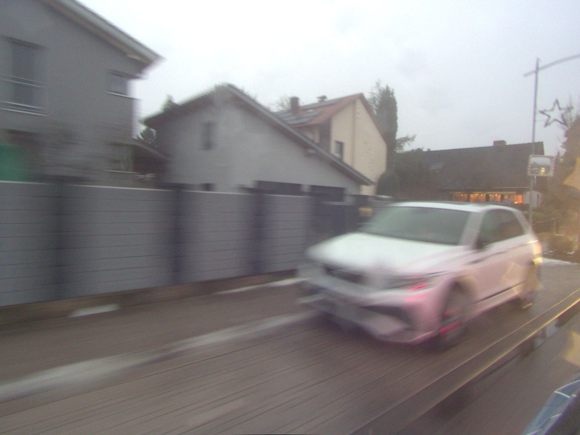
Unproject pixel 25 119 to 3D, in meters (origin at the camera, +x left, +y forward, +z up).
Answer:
(8.94, 11.82, 3.21)

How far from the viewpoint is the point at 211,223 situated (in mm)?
5664

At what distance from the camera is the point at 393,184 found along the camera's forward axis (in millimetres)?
29327

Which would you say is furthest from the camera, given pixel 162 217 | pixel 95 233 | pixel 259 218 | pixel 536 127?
pixel 536 127

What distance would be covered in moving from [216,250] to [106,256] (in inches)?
66.0

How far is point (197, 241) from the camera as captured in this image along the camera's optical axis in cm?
551

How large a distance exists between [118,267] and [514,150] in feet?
130

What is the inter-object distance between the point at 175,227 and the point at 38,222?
1690 mm

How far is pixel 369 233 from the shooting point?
496 cm

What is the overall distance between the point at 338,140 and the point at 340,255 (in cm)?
2318

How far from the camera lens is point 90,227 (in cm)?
448

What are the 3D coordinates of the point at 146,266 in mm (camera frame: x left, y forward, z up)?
(1998, 4964, -663)

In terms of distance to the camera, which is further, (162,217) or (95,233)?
(162,217)

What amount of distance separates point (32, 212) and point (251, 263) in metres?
3.23

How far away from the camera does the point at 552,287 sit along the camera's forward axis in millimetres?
7454

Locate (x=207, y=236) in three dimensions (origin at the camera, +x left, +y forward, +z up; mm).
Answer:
(1303, 5624, -281)

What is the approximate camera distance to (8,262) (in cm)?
392

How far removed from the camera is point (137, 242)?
192 inches

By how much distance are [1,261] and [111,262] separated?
3.78 ft

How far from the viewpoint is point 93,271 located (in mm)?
4500

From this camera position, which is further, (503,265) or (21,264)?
(503,265)

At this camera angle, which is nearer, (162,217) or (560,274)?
(162,217)

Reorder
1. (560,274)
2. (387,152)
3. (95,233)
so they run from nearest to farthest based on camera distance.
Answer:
1. (95,233)
2. (560,274)
3. (387,152)
